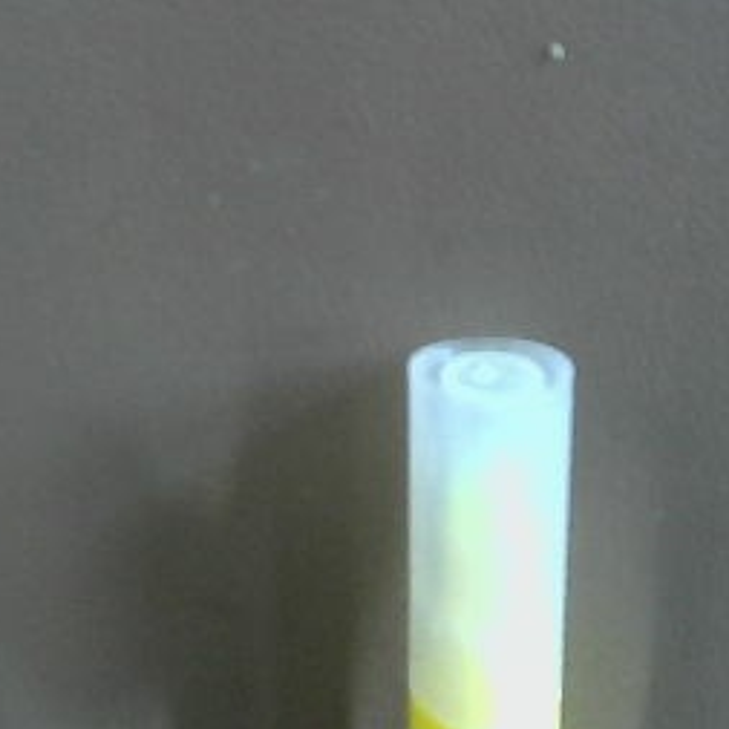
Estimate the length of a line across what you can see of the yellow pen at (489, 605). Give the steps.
Actual span ≈ 1.6 cm
Edges: (410, 605), (563, 605)
Apparent span = 563 - 410 = 153 px
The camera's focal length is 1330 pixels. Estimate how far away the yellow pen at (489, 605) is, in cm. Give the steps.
Distance from the camera = focal length · actual span / apparent span = 1330 · 1.6 / 153 = 13.9 cm
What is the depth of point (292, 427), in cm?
13.8
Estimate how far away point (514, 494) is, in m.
0.130
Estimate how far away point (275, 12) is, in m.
0.127
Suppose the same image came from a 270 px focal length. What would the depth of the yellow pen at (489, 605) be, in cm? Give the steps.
Distance from the camera = focal length · actual span / apparent span = 270 · 1.6 / 153 = 2.8 cm
